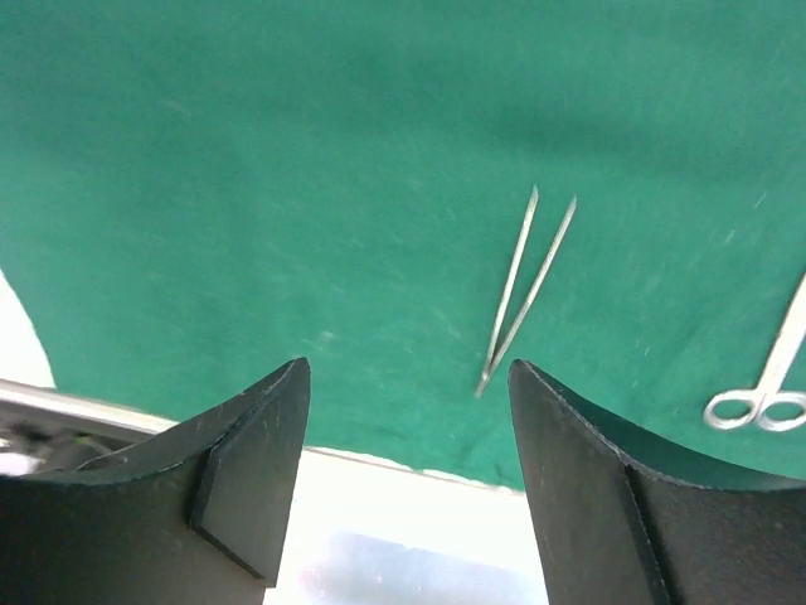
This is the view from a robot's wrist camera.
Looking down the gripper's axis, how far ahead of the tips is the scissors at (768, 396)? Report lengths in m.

0.054 metres more.

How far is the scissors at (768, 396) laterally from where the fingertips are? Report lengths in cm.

About 19.6 centimetres right, I think.

